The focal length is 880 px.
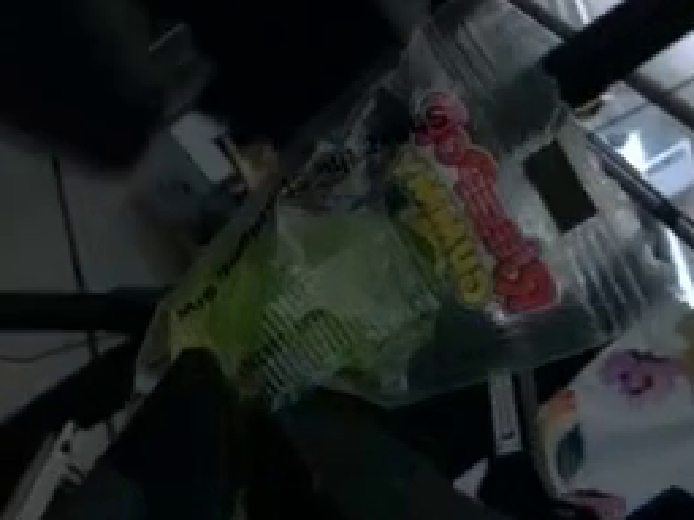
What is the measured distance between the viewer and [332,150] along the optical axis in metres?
0.12

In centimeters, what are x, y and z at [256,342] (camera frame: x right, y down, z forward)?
(-1.1, 0.9, 10.1)

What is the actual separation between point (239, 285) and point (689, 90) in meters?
4.68

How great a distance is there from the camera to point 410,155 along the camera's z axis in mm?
117

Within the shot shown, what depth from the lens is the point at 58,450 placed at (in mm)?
643

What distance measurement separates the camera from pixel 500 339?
0.374 ft

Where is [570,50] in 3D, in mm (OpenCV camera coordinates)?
(143, -139, 619)

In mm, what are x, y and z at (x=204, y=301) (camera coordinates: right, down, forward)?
(-17, 5, 107)

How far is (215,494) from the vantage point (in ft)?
0.22

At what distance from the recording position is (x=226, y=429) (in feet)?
0.27

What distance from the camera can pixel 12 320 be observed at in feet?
1.92

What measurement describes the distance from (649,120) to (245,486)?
15.295 feet

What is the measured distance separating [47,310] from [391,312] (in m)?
0.53

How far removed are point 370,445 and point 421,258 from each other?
0.122 ft

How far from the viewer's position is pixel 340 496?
0.226ft

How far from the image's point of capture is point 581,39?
61.9cm
